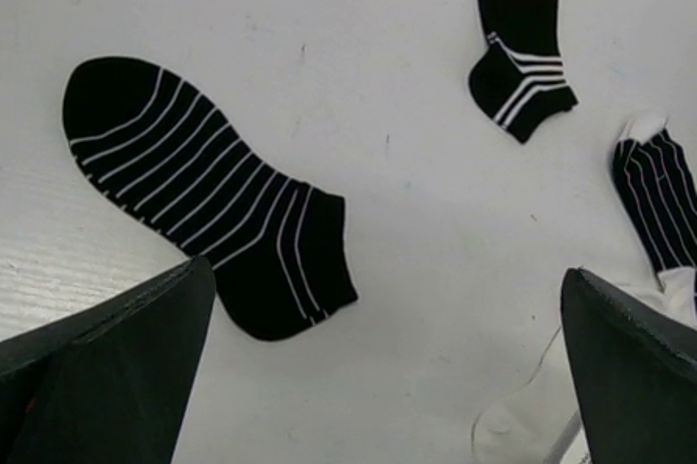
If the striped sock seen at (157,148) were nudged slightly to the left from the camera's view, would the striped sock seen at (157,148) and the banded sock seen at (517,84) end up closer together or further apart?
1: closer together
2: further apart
2
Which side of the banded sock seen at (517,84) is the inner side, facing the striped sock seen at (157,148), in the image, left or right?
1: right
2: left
2
